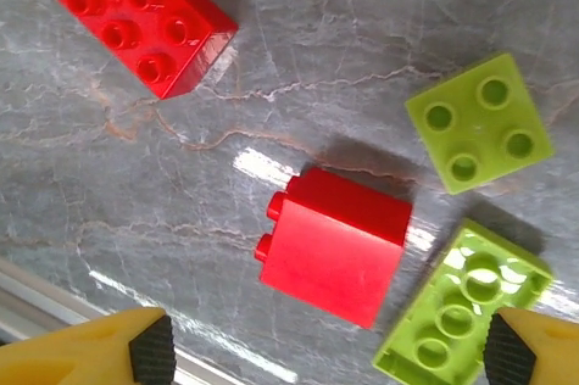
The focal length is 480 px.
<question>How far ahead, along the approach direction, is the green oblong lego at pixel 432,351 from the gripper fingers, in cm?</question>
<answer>~5.1 centimeters.</answer>
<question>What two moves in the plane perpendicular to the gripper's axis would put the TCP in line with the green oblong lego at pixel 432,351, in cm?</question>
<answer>3.7 centimeters to the right; 6.5 centimeters down.</answer>
